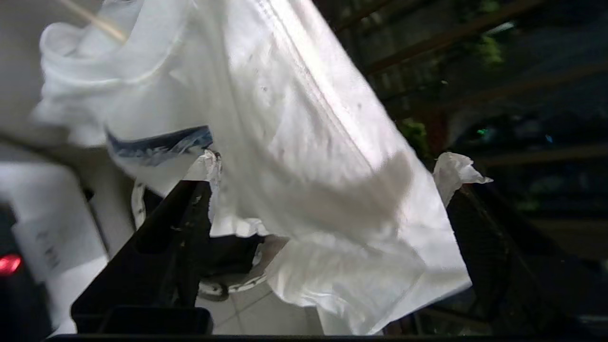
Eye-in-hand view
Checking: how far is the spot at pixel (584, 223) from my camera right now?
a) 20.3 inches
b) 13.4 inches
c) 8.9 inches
a) 20.3 inches
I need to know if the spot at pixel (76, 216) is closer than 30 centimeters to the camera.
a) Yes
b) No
b) No
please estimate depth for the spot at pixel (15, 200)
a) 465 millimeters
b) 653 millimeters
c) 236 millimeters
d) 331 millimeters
a) 465 millimeters
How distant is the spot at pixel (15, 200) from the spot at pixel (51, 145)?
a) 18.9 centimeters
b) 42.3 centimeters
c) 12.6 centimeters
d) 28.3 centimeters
a) 18.9 centimeters
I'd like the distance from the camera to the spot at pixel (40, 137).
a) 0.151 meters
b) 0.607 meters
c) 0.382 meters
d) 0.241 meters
b) 0.607 meters
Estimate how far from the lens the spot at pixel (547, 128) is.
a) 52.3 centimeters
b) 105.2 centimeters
a) 52.3 centimeters
